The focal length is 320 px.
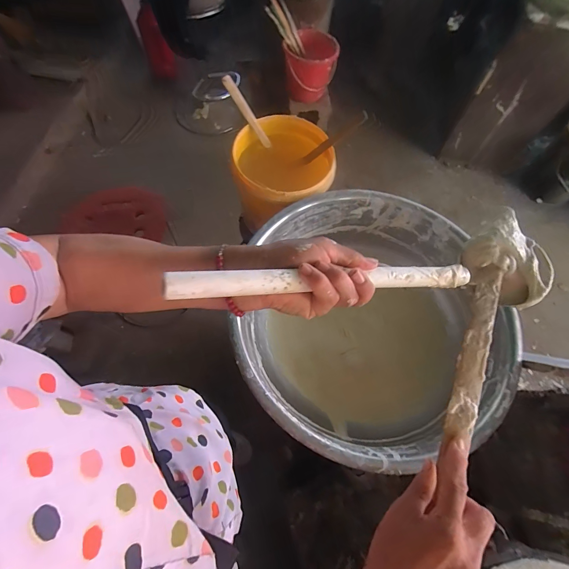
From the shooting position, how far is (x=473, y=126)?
1532 millimetres

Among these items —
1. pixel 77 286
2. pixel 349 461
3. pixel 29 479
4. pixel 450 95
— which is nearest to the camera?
pixel 29 479

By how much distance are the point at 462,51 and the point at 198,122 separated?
1.549 metres

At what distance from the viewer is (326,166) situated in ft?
2.893

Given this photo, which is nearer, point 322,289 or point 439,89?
point 322,289

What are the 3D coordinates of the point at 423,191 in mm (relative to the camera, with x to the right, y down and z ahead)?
(796, -531, 1807)

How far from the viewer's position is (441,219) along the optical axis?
74.2cm

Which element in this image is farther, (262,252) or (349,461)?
(349,461)

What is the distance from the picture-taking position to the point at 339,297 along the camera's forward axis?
0.879 ft

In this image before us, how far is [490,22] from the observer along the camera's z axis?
5.303 feet

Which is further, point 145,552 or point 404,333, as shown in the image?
point 404,333

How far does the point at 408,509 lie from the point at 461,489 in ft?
0.166

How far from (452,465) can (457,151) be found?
1.758 meters

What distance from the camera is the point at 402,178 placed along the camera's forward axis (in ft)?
5.833

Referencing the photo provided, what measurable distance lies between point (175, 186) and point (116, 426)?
188.4 centimetres

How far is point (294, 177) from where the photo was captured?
0.924m

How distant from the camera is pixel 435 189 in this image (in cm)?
178.3

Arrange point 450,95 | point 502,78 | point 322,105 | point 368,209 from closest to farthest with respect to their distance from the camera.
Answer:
point 368,209 < point 502,78 < point 322,105 < point 450,95

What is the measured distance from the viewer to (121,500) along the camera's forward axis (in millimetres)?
206

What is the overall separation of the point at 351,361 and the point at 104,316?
3.204ft

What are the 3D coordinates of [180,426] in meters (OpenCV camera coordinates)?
(-0.132, 0.182, 0.403)

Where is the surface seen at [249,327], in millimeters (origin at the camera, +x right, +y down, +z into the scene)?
(-76, 95, 694)

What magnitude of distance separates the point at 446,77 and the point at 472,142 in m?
0.623
